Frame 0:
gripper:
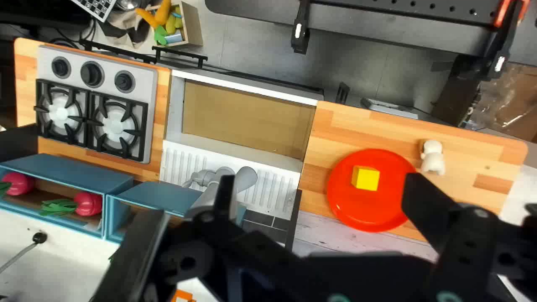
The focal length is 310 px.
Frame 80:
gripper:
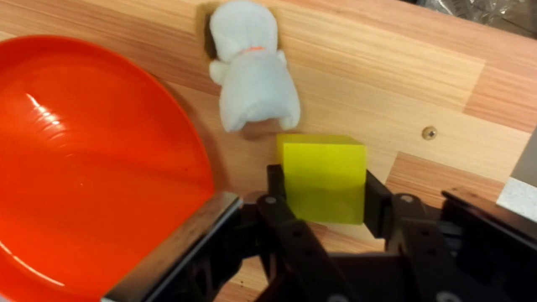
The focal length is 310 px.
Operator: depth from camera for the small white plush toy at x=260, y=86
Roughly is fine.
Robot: 150 millimeters
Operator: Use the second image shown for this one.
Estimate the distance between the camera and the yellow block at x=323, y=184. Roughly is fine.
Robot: 154 millimeters
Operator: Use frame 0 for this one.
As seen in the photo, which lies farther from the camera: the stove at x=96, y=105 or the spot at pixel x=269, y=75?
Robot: The spot at pixel x=269, y=75
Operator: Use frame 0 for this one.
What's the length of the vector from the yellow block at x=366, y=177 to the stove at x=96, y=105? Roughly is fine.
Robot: 630 millimeters
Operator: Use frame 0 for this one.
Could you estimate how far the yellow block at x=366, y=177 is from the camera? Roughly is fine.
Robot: 624 millimeters
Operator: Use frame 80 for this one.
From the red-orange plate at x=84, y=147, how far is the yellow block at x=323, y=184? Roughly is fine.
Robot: 160 millimeters
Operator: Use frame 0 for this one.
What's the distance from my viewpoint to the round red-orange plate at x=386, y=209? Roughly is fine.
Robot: 658 millimeters
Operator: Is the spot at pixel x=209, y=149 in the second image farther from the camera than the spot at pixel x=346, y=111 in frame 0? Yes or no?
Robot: No
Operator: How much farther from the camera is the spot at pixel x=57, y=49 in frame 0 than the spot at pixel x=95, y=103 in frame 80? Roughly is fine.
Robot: 527 millimeters
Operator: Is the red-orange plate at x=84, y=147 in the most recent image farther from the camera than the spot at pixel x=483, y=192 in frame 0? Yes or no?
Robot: No
